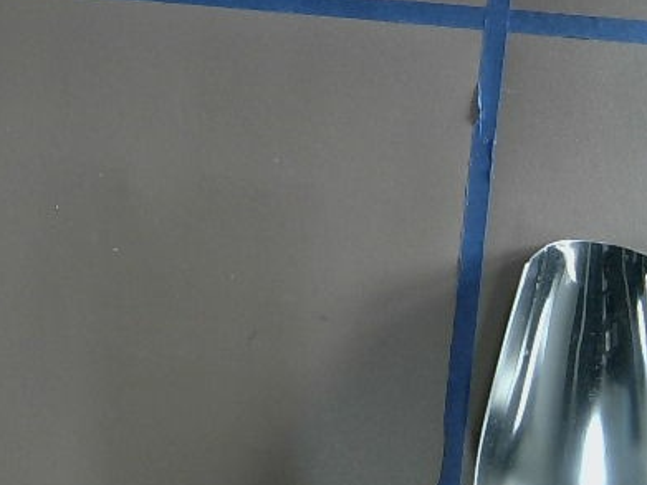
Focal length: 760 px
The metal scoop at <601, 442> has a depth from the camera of 315 mm.
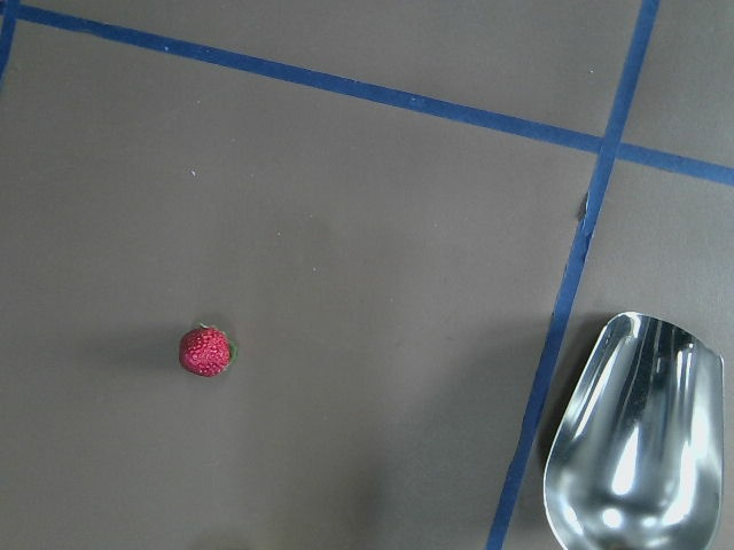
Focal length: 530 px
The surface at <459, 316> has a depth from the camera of 336 mm.
